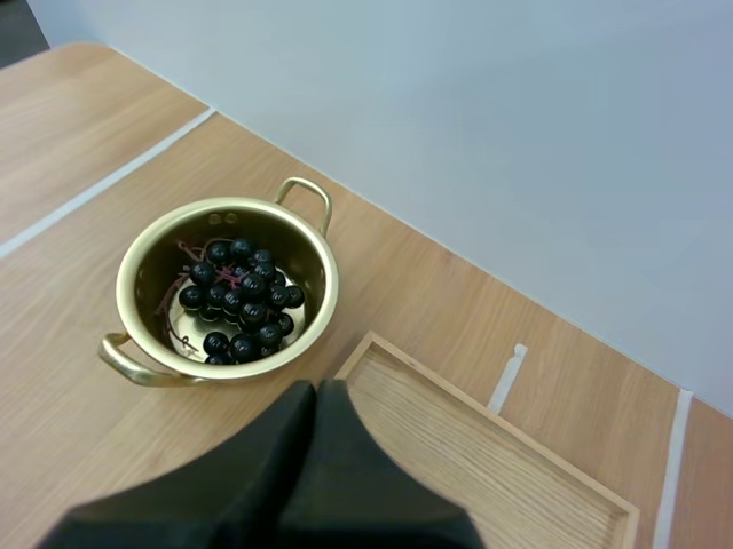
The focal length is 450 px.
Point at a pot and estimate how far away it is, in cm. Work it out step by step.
Pixel: (154, 260)
Opposite edges: (121, 315), (335, 261)
Size in the image = √((335 - 121)² + (315 - 261)²) = 221 px
Physical size ≈ 16.1 cm
Depth = focal length × physical size / size in the image = 450 × 16.1 / 221 = 32.8 cm
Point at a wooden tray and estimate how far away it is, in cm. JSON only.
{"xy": [525, 498], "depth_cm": 35.2}
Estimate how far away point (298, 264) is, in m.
0.388
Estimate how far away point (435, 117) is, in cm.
38.0
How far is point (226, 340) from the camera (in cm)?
35.1
